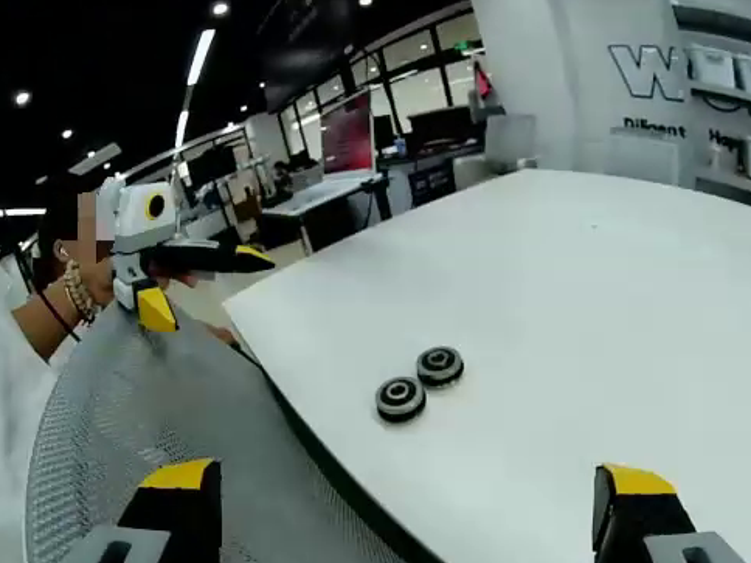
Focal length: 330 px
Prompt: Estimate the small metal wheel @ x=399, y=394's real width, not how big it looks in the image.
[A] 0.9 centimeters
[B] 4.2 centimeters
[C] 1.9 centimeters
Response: B

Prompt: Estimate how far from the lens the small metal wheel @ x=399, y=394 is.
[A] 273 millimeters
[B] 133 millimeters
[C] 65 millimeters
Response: A

